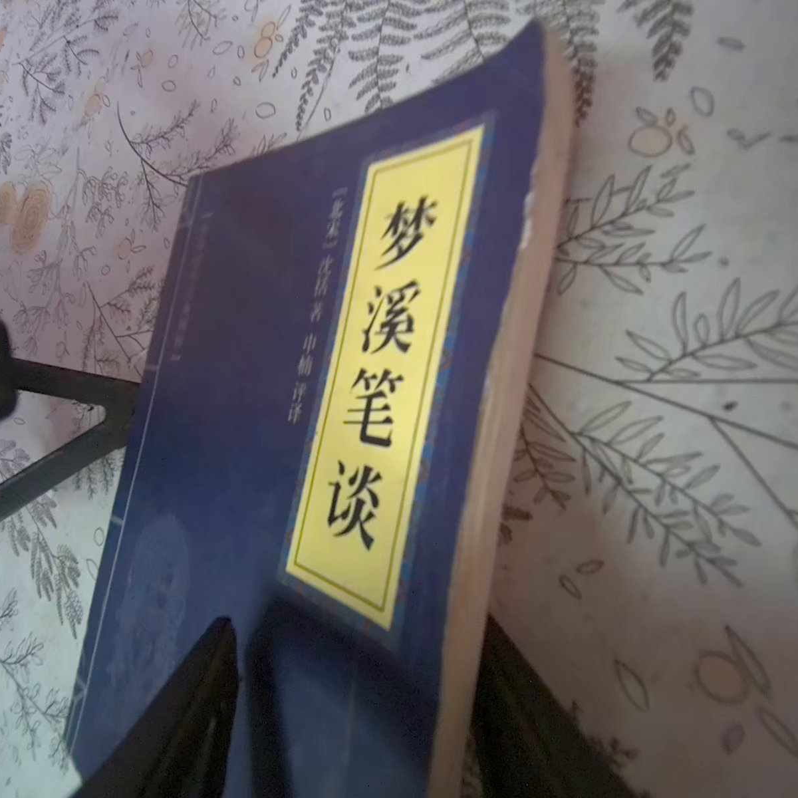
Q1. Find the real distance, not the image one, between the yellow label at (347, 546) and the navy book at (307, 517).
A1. 13 mm

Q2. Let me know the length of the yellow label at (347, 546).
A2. 93 mm

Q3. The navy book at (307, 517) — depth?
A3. 99 mm

